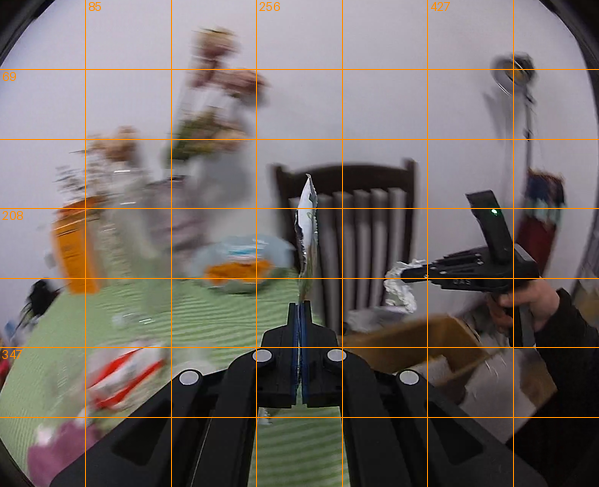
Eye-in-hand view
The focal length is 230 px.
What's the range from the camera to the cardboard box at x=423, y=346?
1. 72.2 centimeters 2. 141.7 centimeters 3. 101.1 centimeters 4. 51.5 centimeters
4
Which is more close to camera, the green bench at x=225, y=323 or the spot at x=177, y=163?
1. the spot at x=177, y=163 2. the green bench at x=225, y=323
2
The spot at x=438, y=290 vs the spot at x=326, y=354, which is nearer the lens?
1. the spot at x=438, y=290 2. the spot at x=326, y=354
2
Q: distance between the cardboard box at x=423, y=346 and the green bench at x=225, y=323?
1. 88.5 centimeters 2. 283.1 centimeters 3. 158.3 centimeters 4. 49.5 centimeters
4
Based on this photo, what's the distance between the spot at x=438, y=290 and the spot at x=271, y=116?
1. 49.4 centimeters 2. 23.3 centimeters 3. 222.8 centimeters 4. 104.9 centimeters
4
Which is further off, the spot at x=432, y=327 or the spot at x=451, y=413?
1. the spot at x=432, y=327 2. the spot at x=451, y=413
1
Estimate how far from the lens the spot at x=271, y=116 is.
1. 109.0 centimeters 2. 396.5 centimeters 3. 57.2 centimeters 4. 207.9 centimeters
3
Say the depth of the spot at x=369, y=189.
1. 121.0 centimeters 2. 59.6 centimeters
2
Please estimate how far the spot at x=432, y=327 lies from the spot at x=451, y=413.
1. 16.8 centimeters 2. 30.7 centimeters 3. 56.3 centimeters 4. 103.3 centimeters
3
